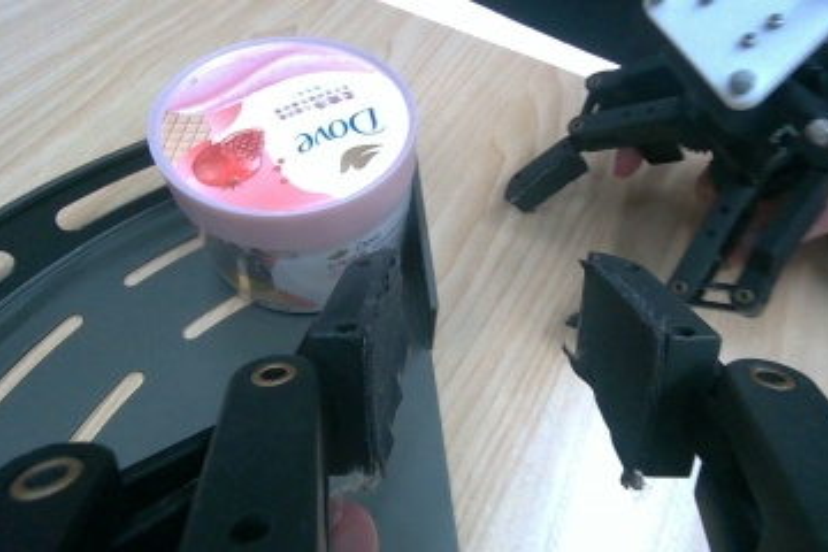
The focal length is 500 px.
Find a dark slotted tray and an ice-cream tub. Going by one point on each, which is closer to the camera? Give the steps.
Dark slotted tray: at (65, 297), depth ≈ 21.3 cm
Ice-cream tub: at (281, 125), depth ≈ 18.1 cm
Depths: 18.1 < 21.3
Answer: ice-cream tub
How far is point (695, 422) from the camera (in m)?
0.077
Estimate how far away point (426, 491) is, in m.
0.186
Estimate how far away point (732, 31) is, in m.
0.159
